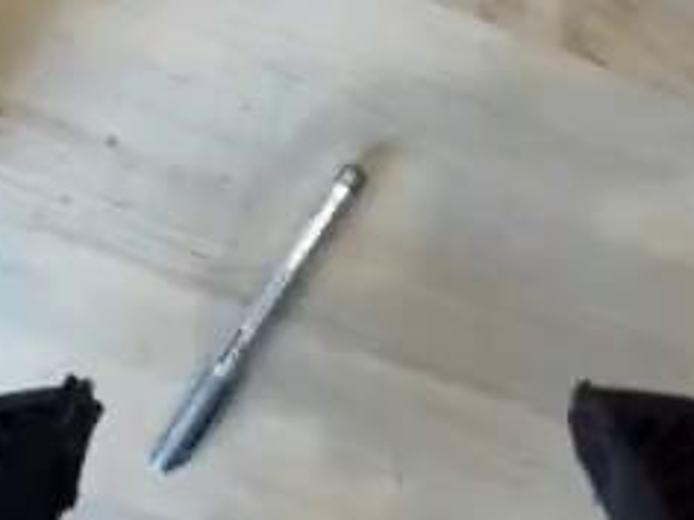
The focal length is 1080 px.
(1) So how far away from us is pixel column 398, row 471 in this picture? (Unit: cm)
Solution: approximately 44.0 centimeters
(2) The pen at column 260, row 318 to pixel column 460, row 60, how far? (Unit: cm)
Solution: approximately 12.6 centimeters
(3) depth from camera for the pen at column 260, row 318
(Unit: cm)
Solution: approximately 42.4 centimeters
(4) How long would a straight line from pixel column 398, row 471 to pixel column 251, row 506 be? (Unit: cm)
Solution: approximately 6.2 centimeters
(5) Find the depth of pixel column 254, row 254. (Unit: cm)
Solution: approximately 42.3 centimeters
(6) Along the viewing direction, how far away is pixel column 201, row 69? (Unit: cm)
Solution: approximately 41.2 centimeters
